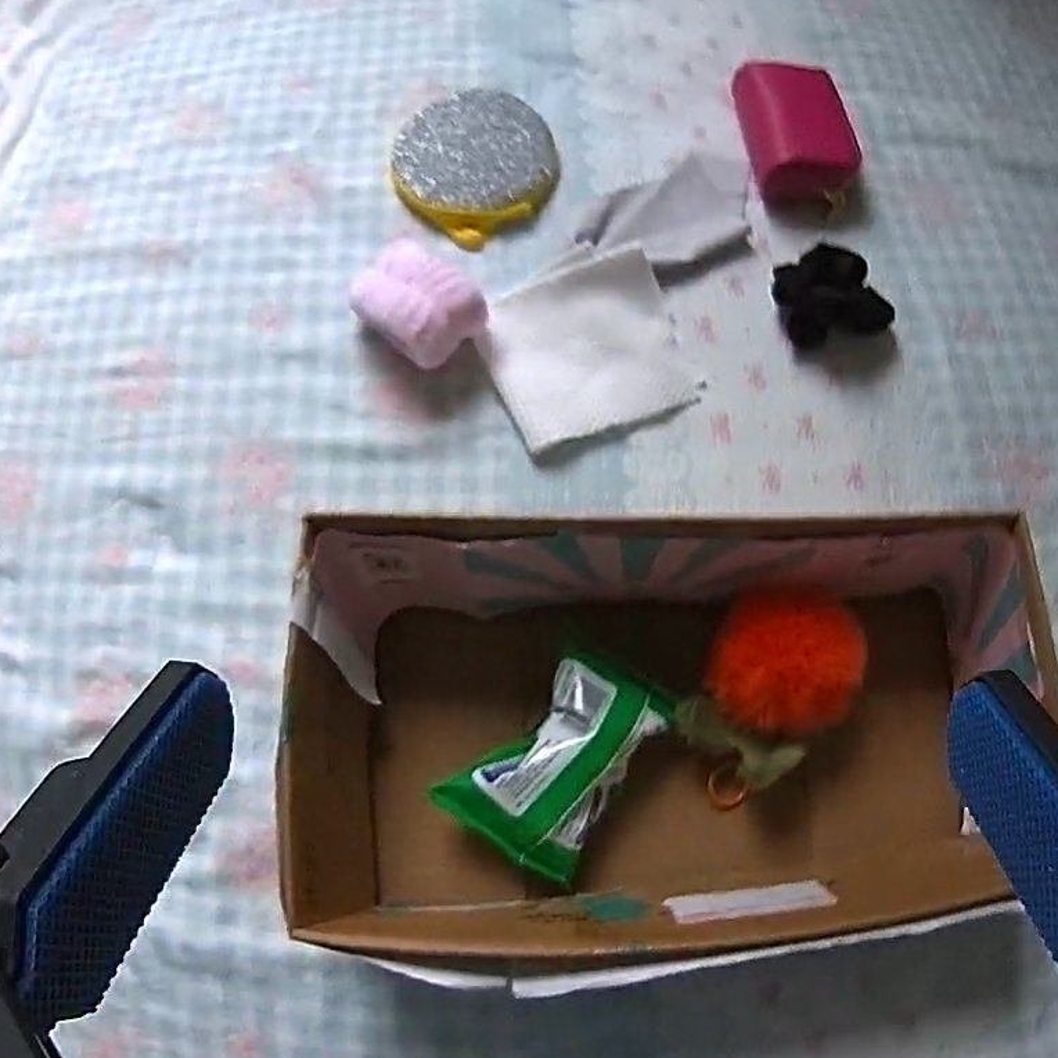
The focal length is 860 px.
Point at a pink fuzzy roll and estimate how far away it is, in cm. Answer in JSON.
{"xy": [411, 298], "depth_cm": 43.1}
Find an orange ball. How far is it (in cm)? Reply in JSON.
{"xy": [788, 655], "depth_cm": 35.0}
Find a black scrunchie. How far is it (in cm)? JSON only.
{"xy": [827, 292], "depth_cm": 44.9}
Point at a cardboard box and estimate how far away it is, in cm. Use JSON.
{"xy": [427, 630], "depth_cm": 39.6}
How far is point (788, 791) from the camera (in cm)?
37.5
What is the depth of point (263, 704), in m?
0.38
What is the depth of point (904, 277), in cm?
50.3
